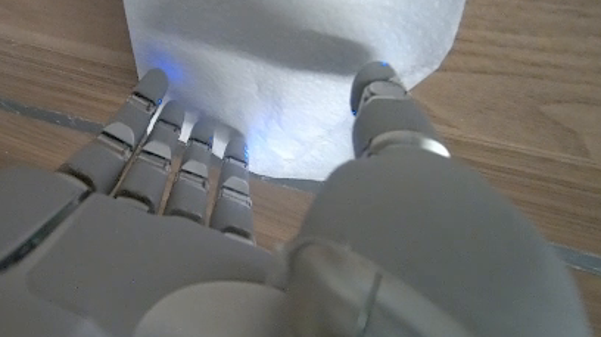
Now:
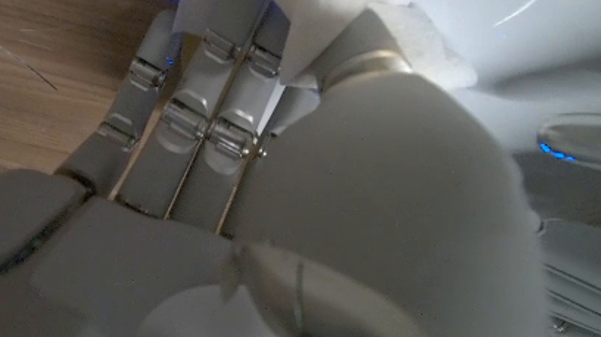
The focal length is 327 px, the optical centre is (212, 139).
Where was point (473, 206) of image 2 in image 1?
moved
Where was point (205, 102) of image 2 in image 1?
moved
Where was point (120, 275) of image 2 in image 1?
moved
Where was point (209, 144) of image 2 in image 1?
moved
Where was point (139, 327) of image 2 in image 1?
moved
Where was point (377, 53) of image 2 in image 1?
moved
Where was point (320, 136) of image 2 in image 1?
moved
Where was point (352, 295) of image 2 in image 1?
moved
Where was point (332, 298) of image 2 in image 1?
moved
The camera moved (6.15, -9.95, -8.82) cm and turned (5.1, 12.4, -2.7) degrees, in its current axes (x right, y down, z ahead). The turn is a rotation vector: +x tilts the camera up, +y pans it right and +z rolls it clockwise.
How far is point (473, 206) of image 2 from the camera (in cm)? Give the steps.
Same point in image 1: it moved, so can't triangulate
Estimated depth ≈ 5.1 cm
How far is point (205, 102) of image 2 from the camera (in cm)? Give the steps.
Same point in image 1: it moved, so can't triangulate
Estimated depth ≈ 10.3 cm
